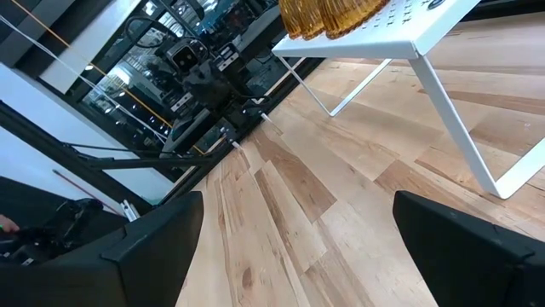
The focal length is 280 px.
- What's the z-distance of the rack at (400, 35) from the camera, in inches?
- 6.3 inches.
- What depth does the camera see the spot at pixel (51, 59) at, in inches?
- 116.8 inches.
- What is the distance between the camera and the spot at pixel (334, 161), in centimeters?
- 39.9 centimeters.
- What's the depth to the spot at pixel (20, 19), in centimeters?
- 278.3 centimeters.
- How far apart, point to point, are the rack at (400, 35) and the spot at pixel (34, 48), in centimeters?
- 393.3 centimeters.
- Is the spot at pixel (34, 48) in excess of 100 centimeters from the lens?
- Yes.
